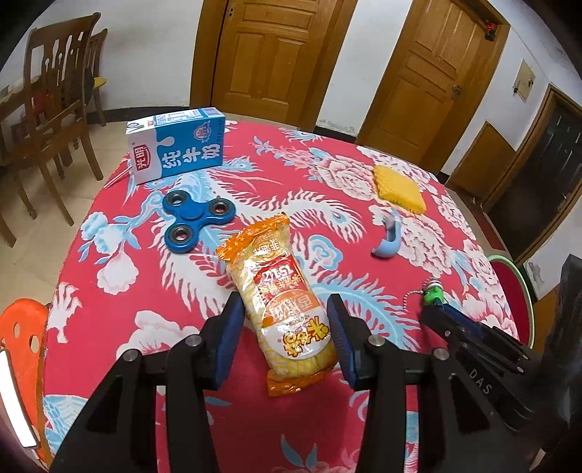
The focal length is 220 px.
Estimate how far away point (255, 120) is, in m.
1.637
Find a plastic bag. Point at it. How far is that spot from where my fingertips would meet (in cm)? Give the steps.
Where the fingertips would meet: pixel (287, 299), depth ≈ 13.1 cm
Plastic bag: pixel (290, 321), depth ≈ 10.5 cm
Forward = object depth - fingertip depth = 10.5 - 13.1 = -2.6 cm
Right of the fingertips ≈ 0.1 cm
Down from the fingertips ≈ 0.5 cm
Distance = √(forward² + right² + down²) = √((-2.6)² + 0.1² + 0.5²) = 2.6 cm
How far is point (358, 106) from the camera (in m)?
1.402
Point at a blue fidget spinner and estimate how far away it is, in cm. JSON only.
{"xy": [192, 215], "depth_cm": 17.7}
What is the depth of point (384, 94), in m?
1.298
